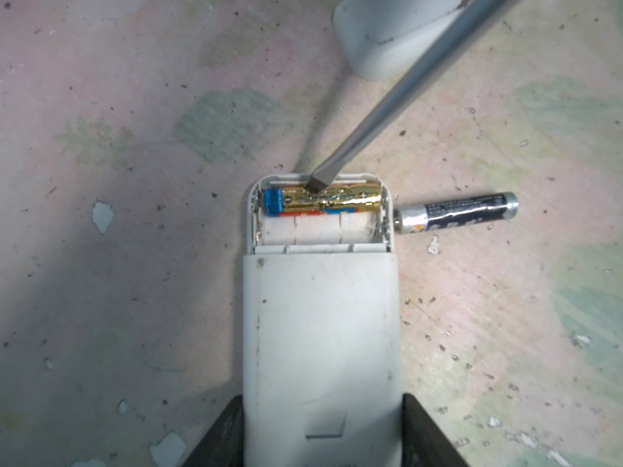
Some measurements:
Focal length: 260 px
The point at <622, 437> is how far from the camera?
About 3.4 inches.
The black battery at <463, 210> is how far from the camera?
About 3.7 inches.
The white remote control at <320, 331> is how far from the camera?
About 3.3 inches.
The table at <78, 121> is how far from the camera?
About 4.9 inches.
